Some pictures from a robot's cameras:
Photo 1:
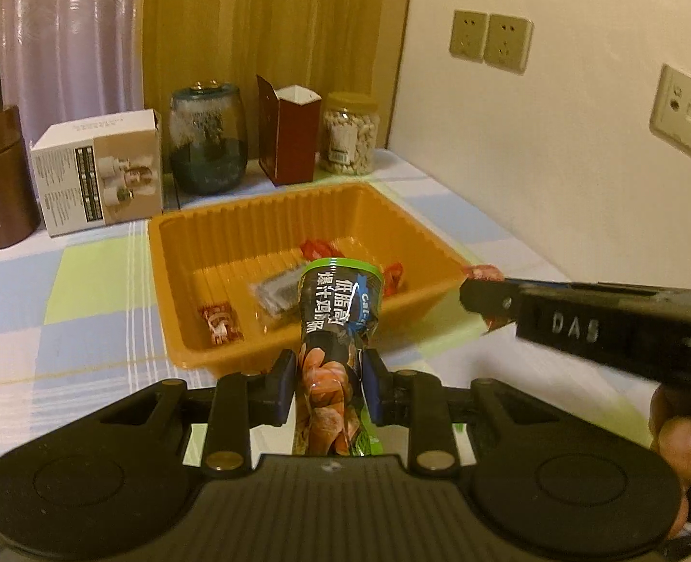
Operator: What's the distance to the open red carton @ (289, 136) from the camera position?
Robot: Approximately 20.2 inches.
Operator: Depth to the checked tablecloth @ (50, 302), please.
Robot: Approximately 11.8 inches.
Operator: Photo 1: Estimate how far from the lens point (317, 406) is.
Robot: Approximately 5.2 inches.
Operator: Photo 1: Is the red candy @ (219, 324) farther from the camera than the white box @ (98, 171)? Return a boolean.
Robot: False
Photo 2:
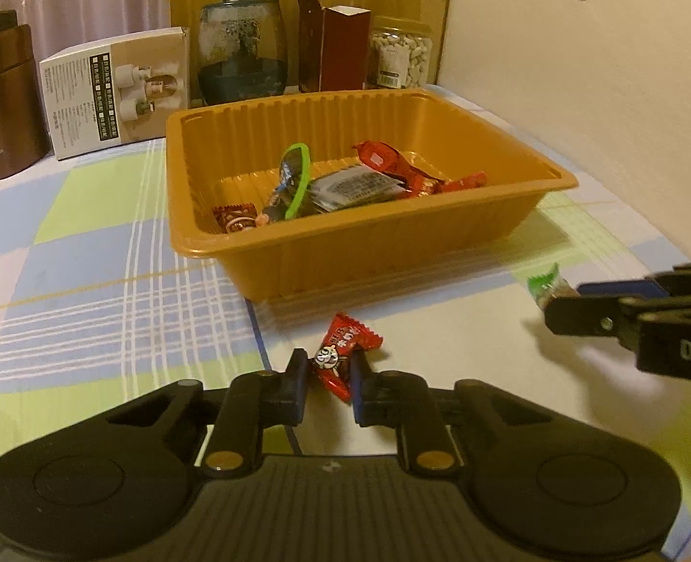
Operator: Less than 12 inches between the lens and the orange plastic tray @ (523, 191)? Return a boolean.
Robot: True
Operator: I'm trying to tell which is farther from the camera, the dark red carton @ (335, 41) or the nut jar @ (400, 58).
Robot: The nut jar.
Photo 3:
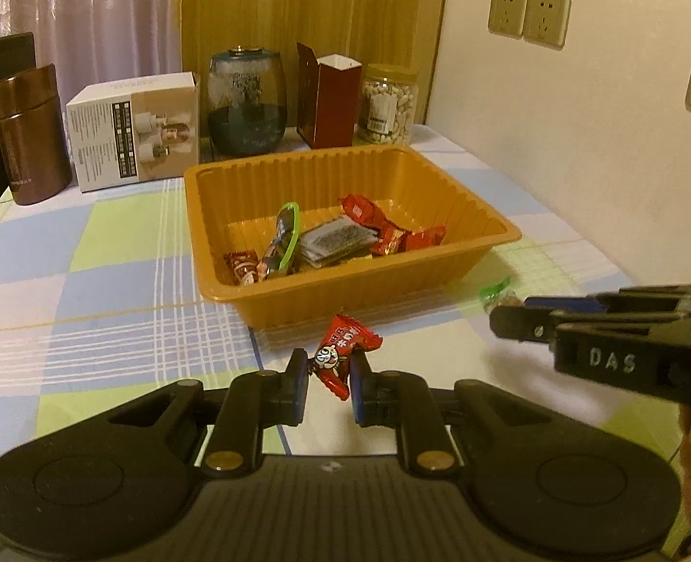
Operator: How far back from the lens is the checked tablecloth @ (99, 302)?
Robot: Approximately 10.5 inches.
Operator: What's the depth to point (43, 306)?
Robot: Approximately 9.8 inches.
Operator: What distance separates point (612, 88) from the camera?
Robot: Approximately 13.2 inches.
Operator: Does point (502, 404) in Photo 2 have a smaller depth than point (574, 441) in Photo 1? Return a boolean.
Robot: False
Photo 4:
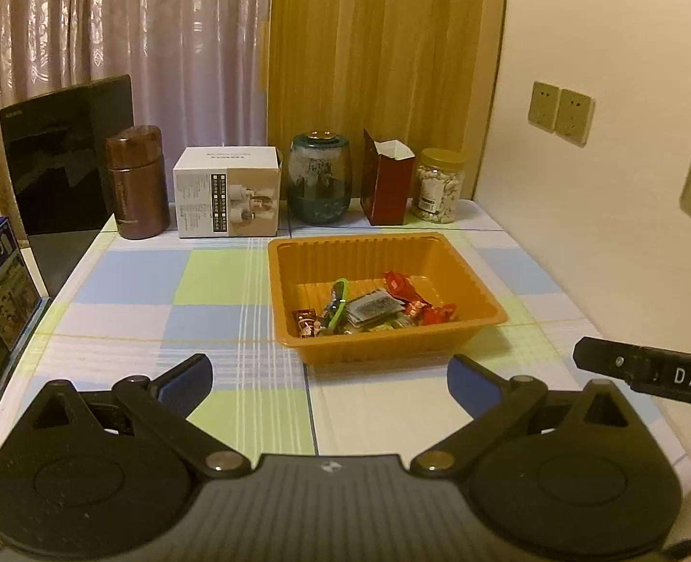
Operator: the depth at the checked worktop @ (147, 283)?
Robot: Approximately 19.5 inches.
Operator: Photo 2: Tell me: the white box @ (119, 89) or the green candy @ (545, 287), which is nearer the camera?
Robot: The green candy.
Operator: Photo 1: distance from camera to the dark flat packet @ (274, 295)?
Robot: Approximately 12.6 inches.
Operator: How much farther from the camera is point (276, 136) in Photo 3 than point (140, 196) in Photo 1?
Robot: 3.3 inches.
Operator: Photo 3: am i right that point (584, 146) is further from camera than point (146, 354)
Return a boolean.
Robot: True
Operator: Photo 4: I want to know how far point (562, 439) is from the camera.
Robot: Approximately 2.4 inches.
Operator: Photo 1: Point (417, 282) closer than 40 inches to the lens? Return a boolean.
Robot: True
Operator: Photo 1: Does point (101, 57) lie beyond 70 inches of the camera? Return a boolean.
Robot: False
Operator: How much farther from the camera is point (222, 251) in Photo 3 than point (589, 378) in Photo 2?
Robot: 5.7 inches.
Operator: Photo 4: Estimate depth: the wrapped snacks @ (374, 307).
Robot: Approximately 18.2 inches.
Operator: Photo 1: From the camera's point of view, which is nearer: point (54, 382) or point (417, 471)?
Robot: Point (417, 471).
